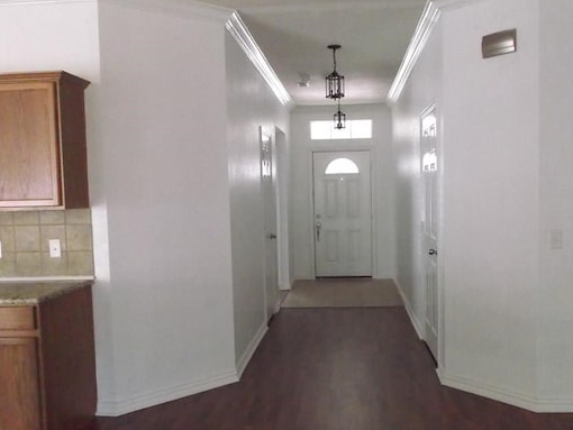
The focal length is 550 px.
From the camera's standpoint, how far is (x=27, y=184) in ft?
10.4

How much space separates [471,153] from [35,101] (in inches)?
105

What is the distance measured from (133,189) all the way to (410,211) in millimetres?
3164

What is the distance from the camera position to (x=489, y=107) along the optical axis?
3.46 meters

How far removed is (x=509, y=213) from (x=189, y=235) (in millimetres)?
2094

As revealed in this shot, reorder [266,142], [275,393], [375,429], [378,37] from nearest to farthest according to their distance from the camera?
[375,429] → [275,393] → [378,37] → [266,142]

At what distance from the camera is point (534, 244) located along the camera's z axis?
3.26 metres

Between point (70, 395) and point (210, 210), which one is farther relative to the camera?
point (210, 210)

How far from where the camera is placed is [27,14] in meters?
3.43

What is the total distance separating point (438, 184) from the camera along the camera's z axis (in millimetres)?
3891

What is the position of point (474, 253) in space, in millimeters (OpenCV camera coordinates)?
(1246, 253, 3579)

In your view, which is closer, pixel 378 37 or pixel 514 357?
pixel 514 357

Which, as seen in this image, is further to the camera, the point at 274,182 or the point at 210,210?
the point at 274,182

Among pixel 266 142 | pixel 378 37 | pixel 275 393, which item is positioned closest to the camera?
pixel 275 393

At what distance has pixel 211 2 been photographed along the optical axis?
12.1 ft

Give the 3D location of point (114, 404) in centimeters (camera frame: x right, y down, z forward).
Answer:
(-108, 120, 346)

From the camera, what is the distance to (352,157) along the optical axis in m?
8.13

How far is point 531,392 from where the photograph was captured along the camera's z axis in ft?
10.8

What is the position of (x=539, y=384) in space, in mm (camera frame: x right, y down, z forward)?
(1558, 1043, 3284)

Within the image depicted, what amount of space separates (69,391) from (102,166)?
1.34m

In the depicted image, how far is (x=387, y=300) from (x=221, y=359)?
3155mm

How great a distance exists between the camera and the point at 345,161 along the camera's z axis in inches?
321

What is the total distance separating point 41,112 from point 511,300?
3.02 m
